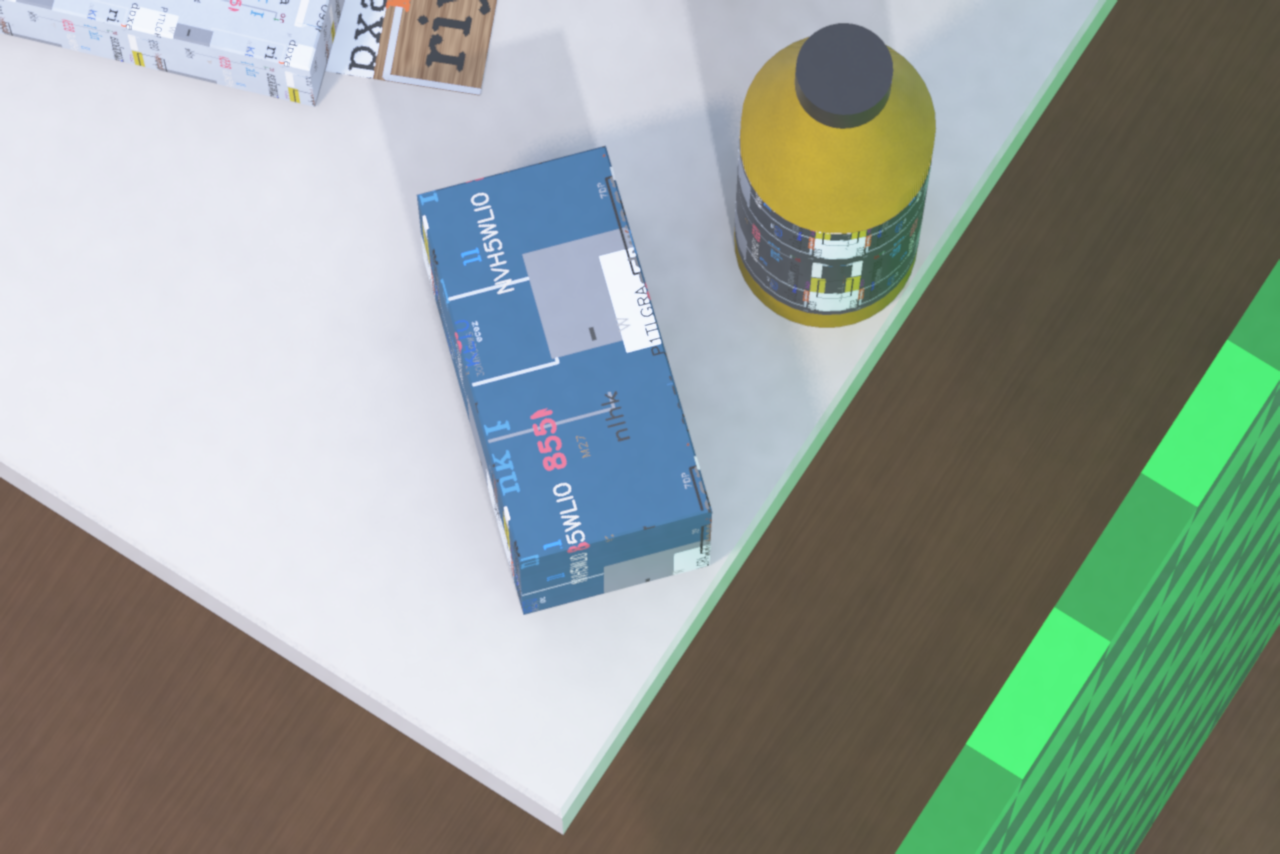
What depth would a depth sensor at the camera report for the box @ (565, 380)? Reply in plain English.
The camera sees the box @ (565, 380) at a depth of 1.80 m.

What depth would a depth sensor at the camera report for pixel (854, 110)? Reply in plain English.
The camera sees pixel (854, 110) at a depth of 1.72 m.

What depth would a depth sensor at the camera report for pixel (454, 193)? Reply in plain English.
The camera sees pixel (454, 193) at a depth of 1.82 m.

What depth would a depth sensor at the camera report for pixel (898, 334)? Reply in plain English.
The camera sees pixel (898, 334) at a depth of 2.82 m.

What depth would a depth sensor at the camera report for pixel (601, 333)? Reply in plain English.
The camera sees pixel (601, 333) at a depth of 1.81 m.

